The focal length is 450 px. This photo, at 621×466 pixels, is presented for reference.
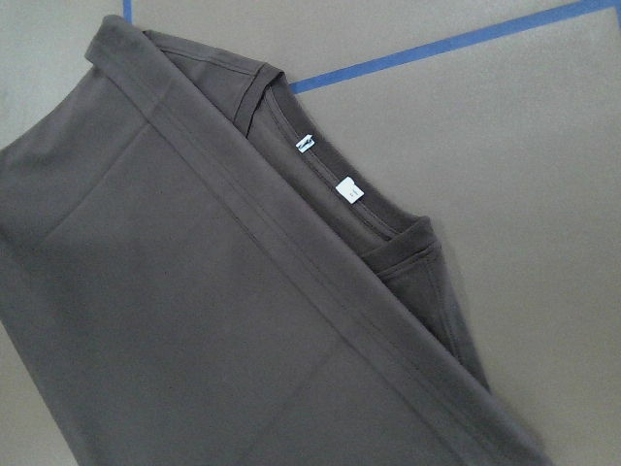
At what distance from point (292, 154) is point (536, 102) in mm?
175

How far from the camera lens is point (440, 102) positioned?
1.044 feet

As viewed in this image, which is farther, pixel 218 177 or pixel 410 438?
pixel 218 177

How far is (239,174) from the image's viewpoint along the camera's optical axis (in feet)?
1.192

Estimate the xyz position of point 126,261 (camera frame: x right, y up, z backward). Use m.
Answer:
(-0.163, -0.026, -0.395)

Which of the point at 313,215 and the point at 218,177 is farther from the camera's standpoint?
the point at 218,177

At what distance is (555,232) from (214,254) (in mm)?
250

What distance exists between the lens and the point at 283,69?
14.40 inches

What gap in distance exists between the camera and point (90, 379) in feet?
1.297

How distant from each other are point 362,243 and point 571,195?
0.137 m

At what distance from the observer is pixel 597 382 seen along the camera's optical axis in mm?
264

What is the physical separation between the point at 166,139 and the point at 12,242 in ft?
0.628

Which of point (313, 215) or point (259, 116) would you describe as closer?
point (313, 215)

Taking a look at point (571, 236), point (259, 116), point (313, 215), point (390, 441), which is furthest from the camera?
point (259, 116)

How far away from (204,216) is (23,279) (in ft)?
0.664

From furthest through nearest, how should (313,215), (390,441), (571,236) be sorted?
(313,215) → (390,441) → (571,236)

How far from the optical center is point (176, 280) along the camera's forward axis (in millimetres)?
379

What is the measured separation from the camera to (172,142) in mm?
393

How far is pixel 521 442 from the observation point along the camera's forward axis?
0.891 feet

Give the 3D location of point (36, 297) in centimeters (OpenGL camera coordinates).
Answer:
(-26.1, -6.3, -42.4)

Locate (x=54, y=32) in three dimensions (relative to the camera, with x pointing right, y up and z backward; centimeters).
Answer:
(-27.1, 21.0, -47.1)

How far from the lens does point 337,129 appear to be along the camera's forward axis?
0.343 m

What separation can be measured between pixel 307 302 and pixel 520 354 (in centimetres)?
14.8
